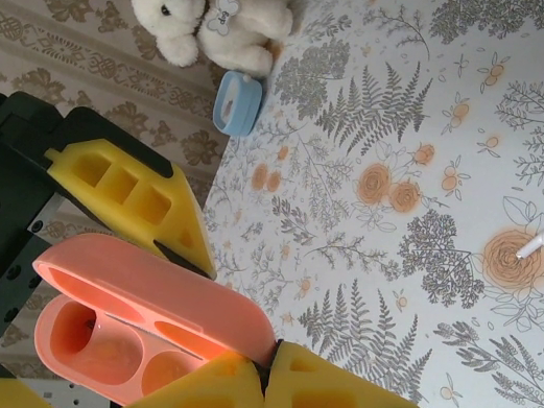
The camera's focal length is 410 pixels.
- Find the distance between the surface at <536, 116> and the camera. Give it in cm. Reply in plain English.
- The estimated depth of the surface at <536, 116> from the camera is 28.6 centimeters.
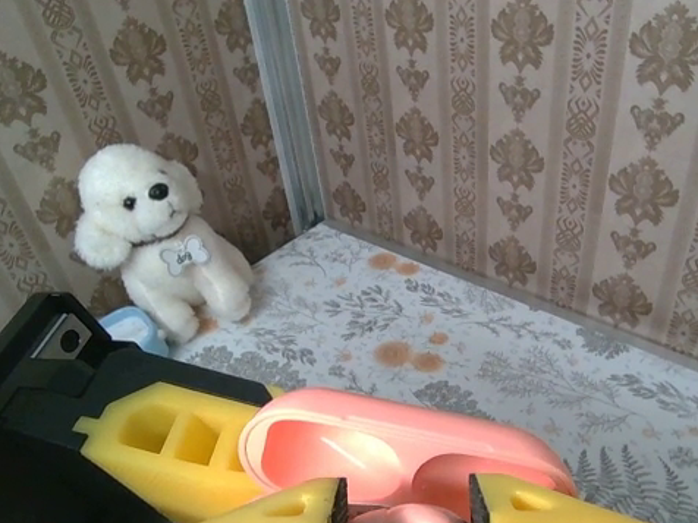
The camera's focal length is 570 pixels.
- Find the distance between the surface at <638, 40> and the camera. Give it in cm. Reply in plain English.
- The estimated depth of the surface at <638, 40> from the camera is 48.0 centimeters.
